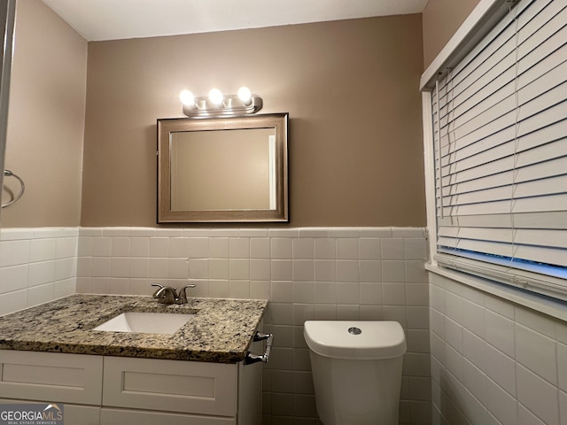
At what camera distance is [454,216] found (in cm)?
115

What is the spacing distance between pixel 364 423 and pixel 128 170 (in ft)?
5.41

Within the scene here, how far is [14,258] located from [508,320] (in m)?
1.93

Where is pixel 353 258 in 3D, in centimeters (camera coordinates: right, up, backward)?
(35, -23, -136)

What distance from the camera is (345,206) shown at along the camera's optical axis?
139 centimetres

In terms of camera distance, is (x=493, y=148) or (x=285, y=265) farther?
(x=285, y=265)

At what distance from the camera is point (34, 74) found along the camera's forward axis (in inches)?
50.4

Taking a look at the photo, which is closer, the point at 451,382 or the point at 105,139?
the point at 451,382

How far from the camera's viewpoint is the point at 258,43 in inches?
58.1

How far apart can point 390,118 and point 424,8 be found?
0.57 m

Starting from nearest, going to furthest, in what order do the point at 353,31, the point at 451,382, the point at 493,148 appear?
1. the point at 493,148
2. the point at 451,382
3. the point at 353,31

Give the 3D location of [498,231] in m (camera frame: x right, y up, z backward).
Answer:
(0.71, -0.06, -0.89)

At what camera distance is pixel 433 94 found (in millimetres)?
1319

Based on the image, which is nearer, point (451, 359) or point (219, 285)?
point (451, 359)

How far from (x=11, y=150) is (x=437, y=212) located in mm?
1938

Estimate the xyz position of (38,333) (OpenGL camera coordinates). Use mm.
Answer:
(-887, -438, -978)

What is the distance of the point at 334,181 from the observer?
140 cm

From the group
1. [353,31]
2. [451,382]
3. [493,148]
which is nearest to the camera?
[493,148]

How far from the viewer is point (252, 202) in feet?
4.61

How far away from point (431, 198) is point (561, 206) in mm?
628

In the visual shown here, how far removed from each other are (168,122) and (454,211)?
1.47 meters

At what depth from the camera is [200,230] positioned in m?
1.43

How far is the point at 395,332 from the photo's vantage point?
44.6 inches
